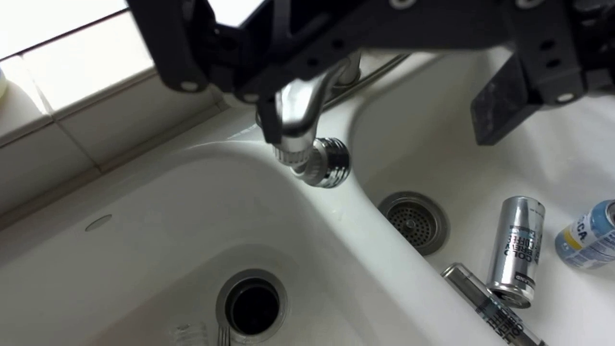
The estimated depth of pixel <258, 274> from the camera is 35.0cm.
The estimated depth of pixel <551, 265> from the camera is 37.7cm.
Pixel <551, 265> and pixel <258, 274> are 31.0cm apart.
